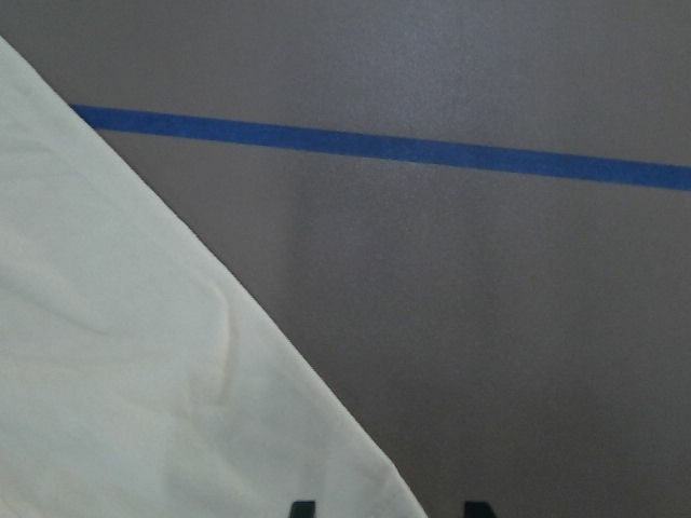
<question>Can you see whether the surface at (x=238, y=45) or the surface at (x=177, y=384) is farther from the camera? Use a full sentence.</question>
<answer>Between the surface at (x=238, y=45) and the surface at (x=177, y=384), the more distant from the lens is the surface at (x=238, y=45).</answer>
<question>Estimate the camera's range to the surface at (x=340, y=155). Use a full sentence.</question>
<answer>The distance between the lens and the surface at (x=340, y=155) is 19.8cm.</answer>
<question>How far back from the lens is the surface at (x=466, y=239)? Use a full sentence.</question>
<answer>Seen from the camera, the surface at (x=466, y=239) lies at a depth of 18.7cm.</answer>
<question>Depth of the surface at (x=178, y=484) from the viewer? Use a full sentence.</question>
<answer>Looking through the camera, the surface at (x=178, y=484) is about 16.6cm away.</answer>
